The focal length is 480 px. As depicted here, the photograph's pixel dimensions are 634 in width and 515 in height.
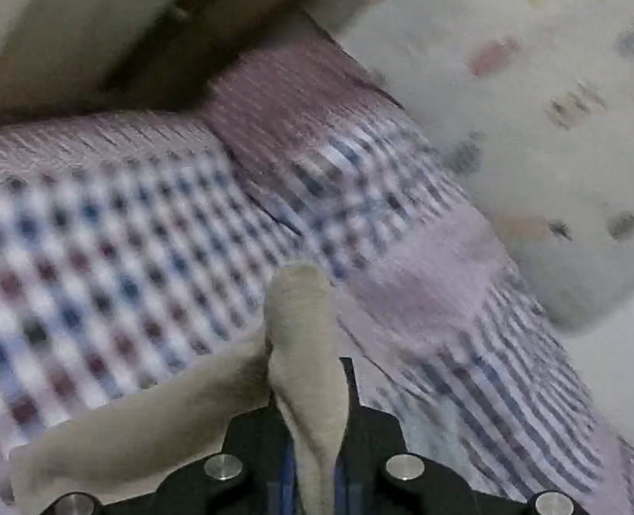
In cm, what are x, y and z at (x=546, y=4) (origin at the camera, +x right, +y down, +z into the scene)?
(62.1, -67.4, 106.4)

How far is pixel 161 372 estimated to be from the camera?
0.47 m

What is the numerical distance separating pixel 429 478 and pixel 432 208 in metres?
0.94

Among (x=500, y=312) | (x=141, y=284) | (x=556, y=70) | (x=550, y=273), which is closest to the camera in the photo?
(x=141, y=284)

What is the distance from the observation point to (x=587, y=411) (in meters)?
1.12

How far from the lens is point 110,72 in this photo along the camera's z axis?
1.08m

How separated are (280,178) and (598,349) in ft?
3.61

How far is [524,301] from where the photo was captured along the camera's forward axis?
1.04m

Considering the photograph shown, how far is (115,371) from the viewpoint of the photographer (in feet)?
1.38

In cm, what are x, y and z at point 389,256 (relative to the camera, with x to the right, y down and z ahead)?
(13.2, -0.1, 87.0)

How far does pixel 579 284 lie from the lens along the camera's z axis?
4.078 feet

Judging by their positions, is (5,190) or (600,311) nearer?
(5,190)

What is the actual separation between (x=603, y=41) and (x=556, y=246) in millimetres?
589

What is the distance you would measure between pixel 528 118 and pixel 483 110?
4.92 inches

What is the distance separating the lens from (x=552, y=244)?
4.066ft

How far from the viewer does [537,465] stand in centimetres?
92.4

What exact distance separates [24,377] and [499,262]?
3.125 ft

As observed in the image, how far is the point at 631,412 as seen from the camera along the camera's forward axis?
4.180 feet

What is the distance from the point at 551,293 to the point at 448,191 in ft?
1.59

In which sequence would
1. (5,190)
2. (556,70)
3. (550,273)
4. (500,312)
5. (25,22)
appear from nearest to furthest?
(5,190) < (25,22) < (500,312) < (556,70) < (550,273)

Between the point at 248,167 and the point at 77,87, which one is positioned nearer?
the point at 248,167

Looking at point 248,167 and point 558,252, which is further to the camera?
point 558,252

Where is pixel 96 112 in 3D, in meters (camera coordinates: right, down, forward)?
(-0.614, -0.403, 1.210)
